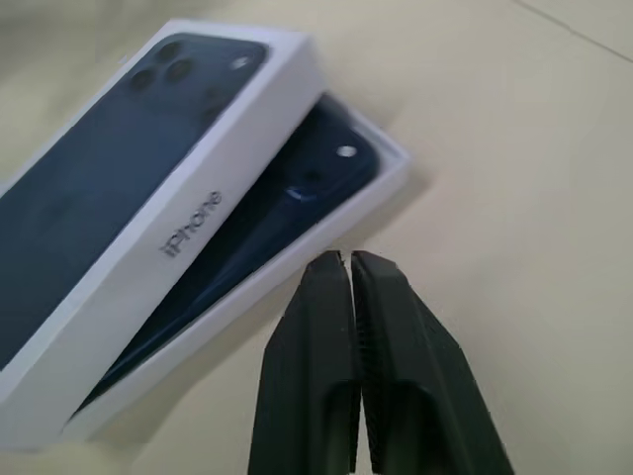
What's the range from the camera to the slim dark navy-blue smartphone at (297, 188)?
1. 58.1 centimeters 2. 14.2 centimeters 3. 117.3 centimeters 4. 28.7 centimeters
2
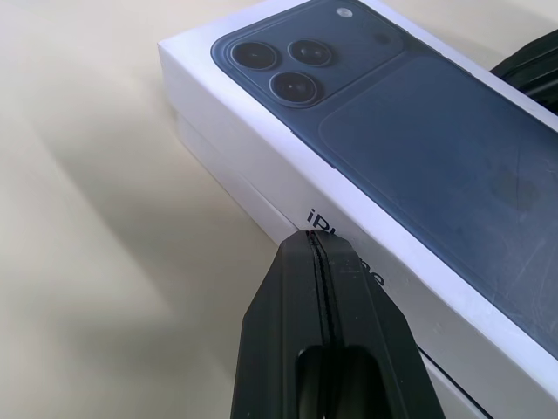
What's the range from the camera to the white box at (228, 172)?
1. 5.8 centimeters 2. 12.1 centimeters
2
